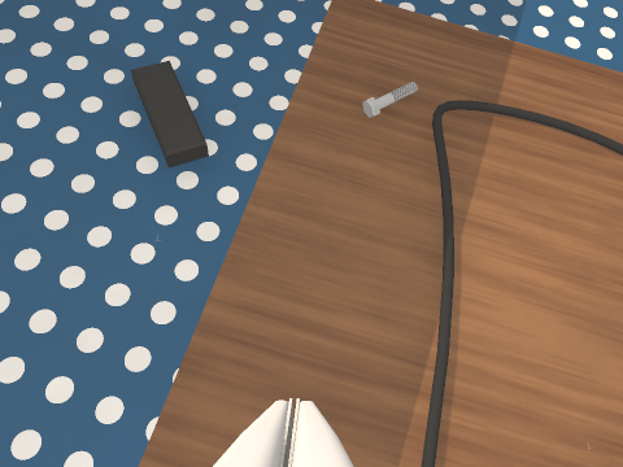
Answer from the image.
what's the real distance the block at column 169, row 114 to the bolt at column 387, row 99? ~0.113 metres.
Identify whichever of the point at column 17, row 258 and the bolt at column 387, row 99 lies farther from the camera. The bolt at column 387, row 99.
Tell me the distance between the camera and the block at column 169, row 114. ~0.260 metres.
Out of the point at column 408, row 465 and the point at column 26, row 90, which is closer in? The point at column 408, row 465.
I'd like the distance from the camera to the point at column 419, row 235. ~0.255 metres.
